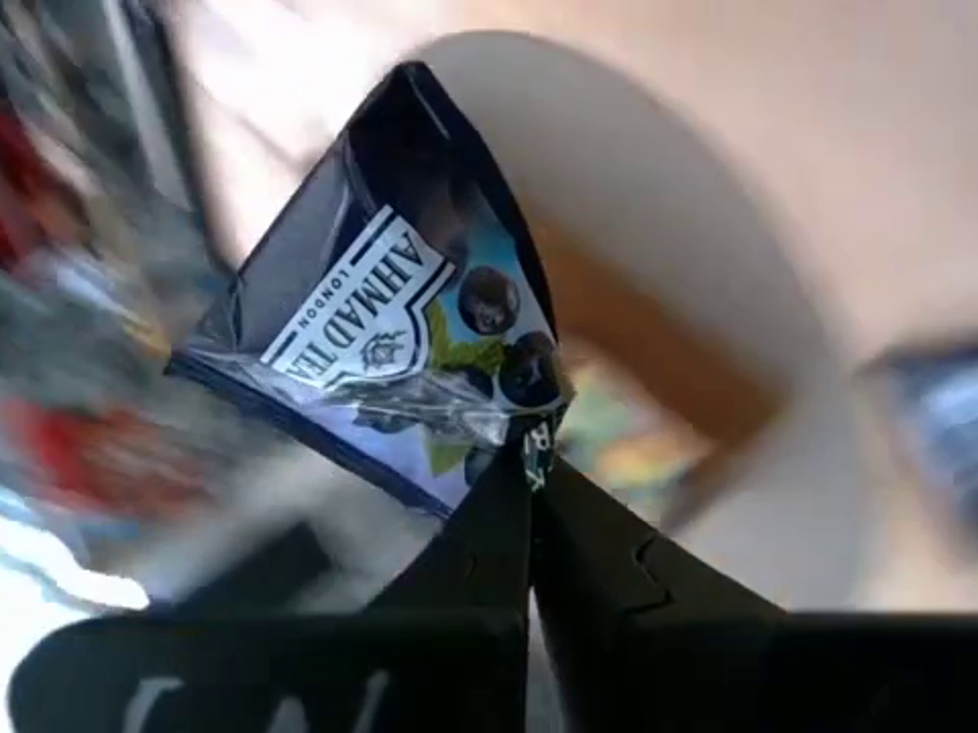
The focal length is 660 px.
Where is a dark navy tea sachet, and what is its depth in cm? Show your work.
Location: (375, 336)
Opposite edges: (286, 209), (560, 413)
Size in the image = √((560 - 286)² + (413 - 209)²) = 342 px
True size ≈ 5.4 cm
Distance = focal length · true size / size in the image = 660 · 5.4 / 342 = 10.4 cm
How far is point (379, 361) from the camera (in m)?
0.11
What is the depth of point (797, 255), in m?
0.21
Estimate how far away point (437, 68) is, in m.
0.32
